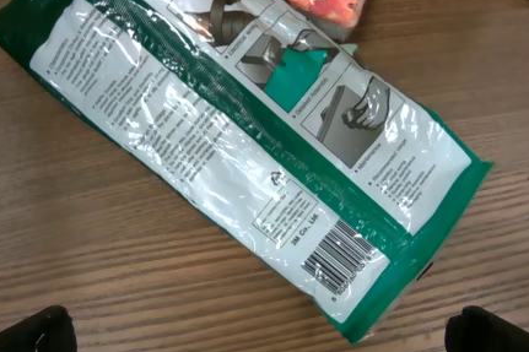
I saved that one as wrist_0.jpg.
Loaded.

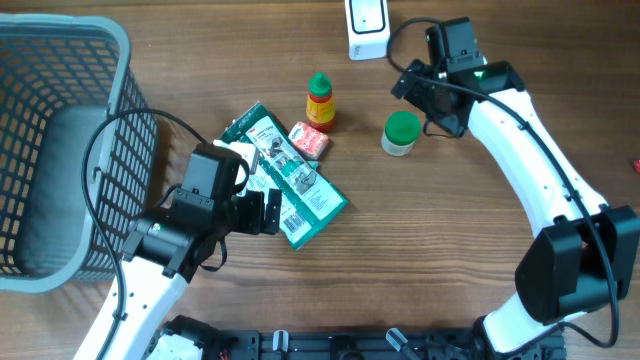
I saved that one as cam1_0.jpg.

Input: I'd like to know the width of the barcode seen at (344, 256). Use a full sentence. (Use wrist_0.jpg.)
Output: The real width of the barcode seen at (344, 256) is roughly 0.034 m.
